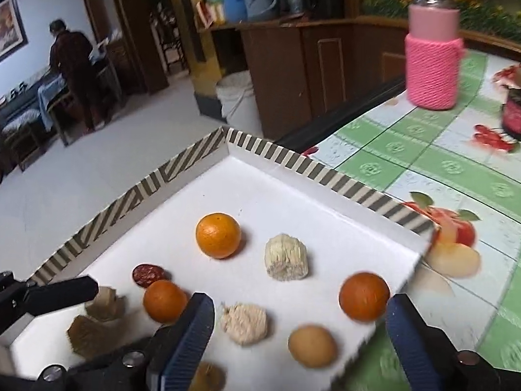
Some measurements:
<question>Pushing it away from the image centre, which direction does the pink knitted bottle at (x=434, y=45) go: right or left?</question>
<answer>Right.</answer>
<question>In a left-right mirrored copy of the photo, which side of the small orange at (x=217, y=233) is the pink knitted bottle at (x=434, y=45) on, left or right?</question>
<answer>Left.</answer>
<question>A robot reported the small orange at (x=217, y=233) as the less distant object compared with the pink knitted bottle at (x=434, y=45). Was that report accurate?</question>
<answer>Yes.</answer>
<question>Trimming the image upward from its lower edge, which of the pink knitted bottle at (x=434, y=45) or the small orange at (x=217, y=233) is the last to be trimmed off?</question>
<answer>The pink knitted bottle.</answer>
